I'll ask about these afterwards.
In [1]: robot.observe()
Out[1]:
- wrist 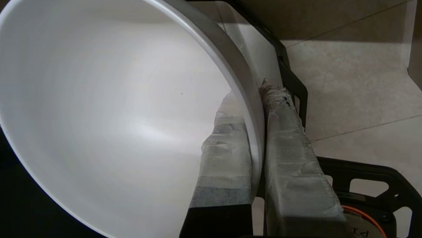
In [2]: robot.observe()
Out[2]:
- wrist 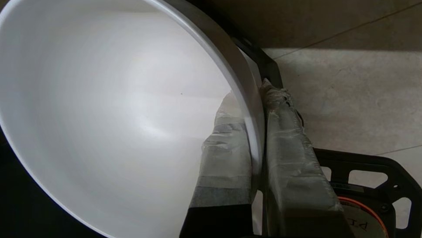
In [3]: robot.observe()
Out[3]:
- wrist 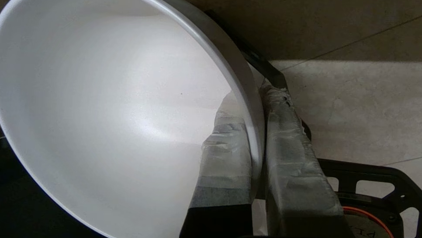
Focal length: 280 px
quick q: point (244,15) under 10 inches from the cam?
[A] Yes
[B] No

B

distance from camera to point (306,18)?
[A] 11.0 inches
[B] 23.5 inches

B

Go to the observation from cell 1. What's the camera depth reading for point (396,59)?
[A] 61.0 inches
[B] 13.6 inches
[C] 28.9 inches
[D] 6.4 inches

C

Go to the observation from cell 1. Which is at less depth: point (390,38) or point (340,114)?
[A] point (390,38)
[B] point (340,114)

A

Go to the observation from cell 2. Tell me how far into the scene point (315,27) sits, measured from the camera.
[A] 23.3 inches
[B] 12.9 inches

A

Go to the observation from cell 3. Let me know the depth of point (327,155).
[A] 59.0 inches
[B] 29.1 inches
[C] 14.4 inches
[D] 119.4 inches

B

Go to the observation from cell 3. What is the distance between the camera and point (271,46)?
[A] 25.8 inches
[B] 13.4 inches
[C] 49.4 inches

A

